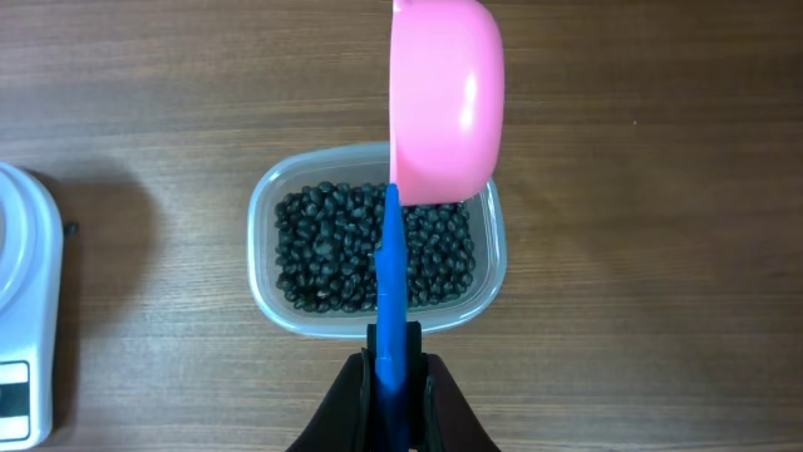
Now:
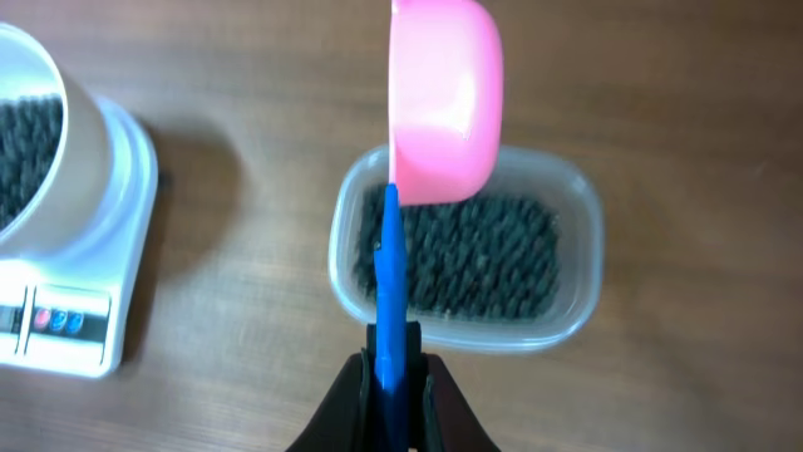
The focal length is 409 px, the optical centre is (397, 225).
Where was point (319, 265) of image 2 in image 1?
[244, 288]
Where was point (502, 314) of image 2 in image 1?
[428, 298]
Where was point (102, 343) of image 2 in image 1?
[27, 413]
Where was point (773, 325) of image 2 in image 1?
[665, 261]
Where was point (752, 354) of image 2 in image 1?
[653, 290]
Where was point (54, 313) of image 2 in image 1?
out of view
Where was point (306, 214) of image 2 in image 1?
[227, 238]
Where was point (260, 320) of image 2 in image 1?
[197, 353]
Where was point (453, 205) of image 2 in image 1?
[366, 204]
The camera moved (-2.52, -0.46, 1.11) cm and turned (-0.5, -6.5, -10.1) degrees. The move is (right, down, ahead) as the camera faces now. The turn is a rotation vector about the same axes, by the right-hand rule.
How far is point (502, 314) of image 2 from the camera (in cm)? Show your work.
Same point in image 1: (428, 298)
Lens distortion: small
Without the rotation = (428, 298) rotated by (0.5, 6.5, 10.1) degrees = (462, 304)
Shift in x = 462 - 502 = -40 px
Pixels from centre = 462 - 397 = 65 px
Depth = (focal length * move right - pixels from centre * move ahead) / shift = (409 * (-2.52) - 65 * 1.11) / (-40) = (-1030.68 - 72.15) / (-40) = -1102.83 / (-40) = 27.6 cm
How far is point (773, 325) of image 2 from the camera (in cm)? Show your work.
Same point in image 1: (665, 261)
Lens distortion: small
Without the rotation = (665, 261) rotated by (0.5, 6.5, 10.1) degrees = (725, 315)
Shift in x = 725 - 773 = -48 px
Pixels from centre = 725 - 397 = 328 px
Depth = (focal length * move right - pixels from centre * move ahead) / shift = (409 * (-2.52) - 328 * 1.11) / (-48) = (-1030.68 - 364.08) / (-48) = -1394.76 / (-48) = 29.1 cm
